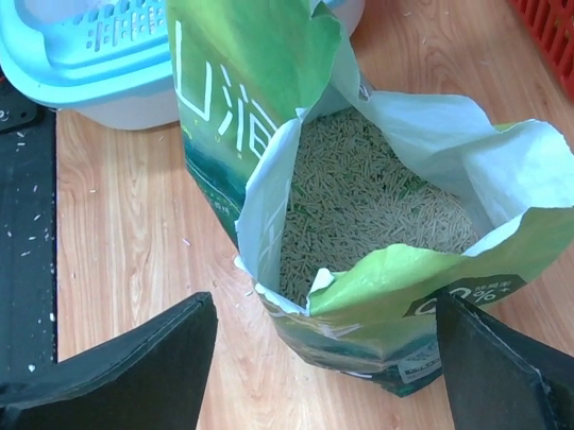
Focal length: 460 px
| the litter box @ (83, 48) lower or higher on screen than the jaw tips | higher |
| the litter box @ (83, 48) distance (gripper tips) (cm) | 30.3 |
